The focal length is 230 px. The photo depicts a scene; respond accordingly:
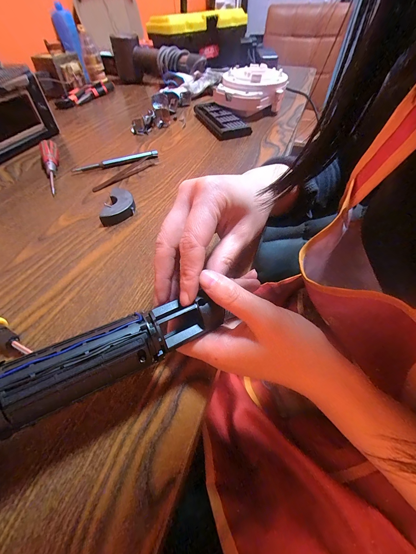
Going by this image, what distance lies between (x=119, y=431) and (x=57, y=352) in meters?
0.074

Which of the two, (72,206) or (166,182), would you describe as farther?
(166,182)

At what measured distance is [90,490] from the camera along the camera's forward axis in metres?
0.135

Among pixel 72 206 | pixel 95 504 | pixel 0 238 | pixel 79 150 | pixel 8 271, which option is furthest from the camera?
pixel 79 150

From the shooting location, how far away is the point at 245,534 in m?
0.187

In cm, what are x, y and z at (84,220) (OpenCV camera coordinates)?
(-15.9, -7.2, 29.4)

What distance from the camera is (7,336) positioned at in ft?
0.591

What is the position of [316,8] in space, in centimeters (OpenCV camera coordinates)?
(53.6, -132.2, 112.9)

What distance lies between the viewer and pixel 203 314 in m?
0.149

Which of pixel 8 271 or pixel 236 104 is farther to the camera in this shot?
pixel 236 104

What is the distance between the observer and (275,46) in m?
1.115

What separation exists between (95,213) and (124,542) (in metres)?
0.309

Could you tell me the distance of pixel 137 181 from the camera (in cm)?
35.4

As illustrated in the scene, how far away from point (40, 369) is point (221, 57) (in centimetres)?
95.4

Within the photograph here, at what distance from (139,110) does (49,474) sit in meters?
0.686

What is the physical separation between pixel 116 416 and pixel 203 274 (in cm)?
11.5

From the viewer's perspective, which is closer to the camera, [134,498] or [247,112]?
[134,498]

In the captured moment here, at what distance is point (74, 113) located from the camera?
0.538 meters

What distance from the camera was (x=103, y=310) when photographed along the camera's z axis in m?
0.212

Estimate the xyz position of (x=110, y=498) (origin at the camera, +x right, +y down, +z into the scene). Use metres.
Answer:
(-0.056, 0.128, 0.132)

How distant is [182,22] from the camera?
589 millimetres

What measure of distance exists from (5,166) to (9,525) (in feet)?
1.523

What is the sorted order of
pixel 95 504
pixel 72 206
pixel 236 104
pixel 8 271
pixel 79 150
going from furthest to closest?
pixel 236 104 → pixel 79 150 → pixel 72 206 → pixel 8 271 → pixel 95 504
